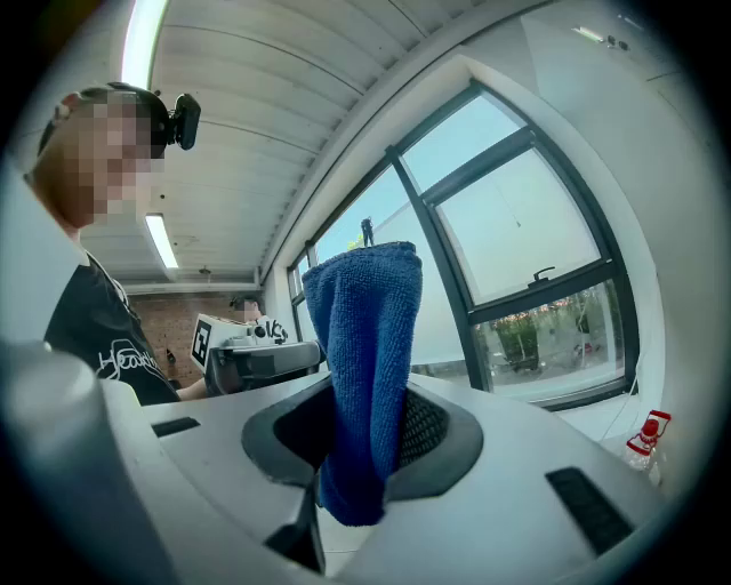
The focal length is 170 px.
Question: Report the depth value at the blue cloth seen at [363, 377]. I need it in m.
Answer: 0.077 m from the camera.

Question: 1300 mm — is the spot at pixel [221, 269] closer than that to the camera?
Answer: no

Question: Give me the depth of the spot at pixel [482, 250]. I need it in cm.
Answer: About 92.9 cm from the camera.

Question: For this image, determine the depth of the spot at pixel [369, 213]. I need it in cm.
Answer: Maybe 158.5 cm.

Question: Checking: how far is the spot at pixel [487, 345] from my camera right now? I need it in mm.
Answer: The depth is 943 mm.

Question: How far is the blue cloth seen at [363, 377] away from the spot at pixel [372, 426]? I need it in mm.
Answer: Estimated: 27 mm.

